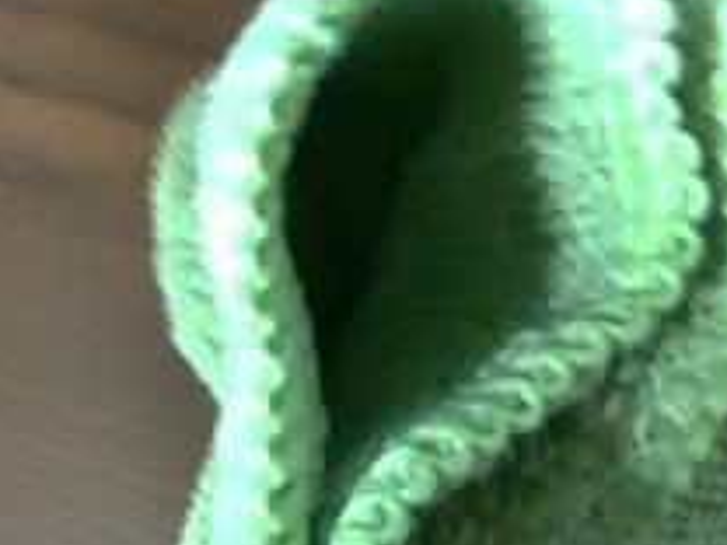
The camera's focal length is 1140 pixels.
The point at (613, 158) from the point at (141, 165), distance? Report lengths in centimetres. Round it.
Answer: 13
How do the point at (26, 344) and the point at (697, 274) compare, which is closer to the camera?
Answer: point at (697, 274)
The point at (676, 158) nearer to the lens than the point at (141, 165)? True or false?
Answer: true
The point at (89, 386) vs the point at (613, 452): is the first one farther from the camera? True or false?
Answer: true
